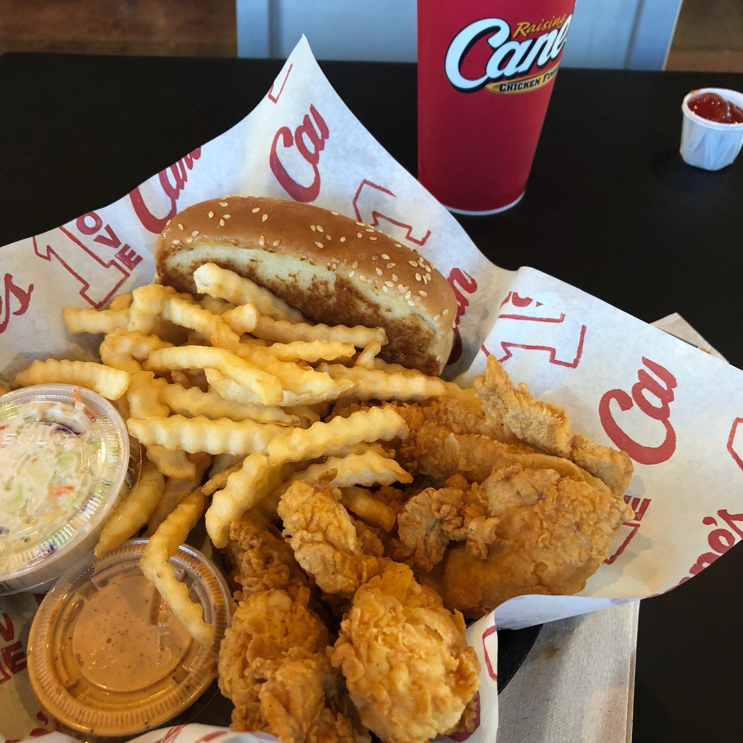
In this image, which is closer: the point at (309,155) or the clear plastic cup lid at (124,643)? Answer: The clear plastic cup lid at (124,643).
In this image, which is closer: the fried chicken tender at (531,540) or the point at (483,32)? Answer: The fried chicken tender at (531,540).
Give me the depth of the crinkle-cut french fry at (294,451). I need it in cm. A rough figure will do. Answer: 30 cm.
